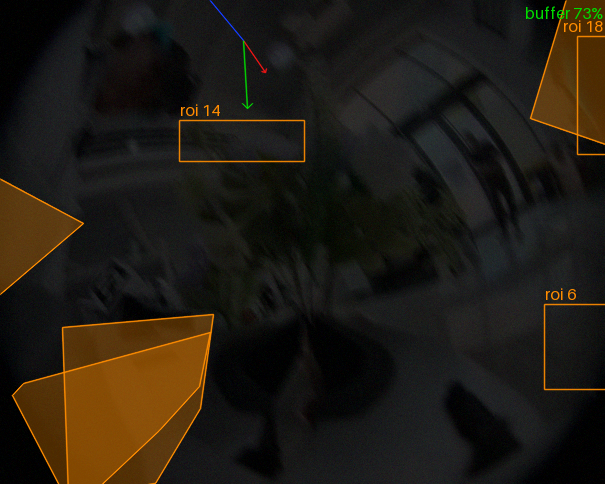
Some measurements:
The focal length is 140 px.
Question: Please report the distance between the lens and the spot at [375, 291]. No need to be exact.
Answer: 2.5 meters

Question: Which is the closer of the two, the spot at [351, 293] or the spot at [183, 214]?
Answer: The spot at [183, 214]

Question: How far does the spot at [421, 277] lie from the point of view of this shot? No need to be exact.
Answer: 2.0 meters

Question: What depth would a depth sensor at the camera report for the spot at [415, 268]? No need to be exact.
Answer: 2.3 meters

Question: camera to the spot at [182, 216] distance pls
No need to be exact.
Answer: 2.1 meters

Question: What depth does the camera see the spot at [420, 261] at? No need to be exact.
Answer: 2.2 meters

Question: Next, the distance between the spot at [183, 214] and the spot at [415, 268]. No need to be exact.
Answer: 4.4 meters

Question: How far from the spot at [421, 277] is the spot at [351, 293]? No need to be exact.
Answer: 1.6 meters

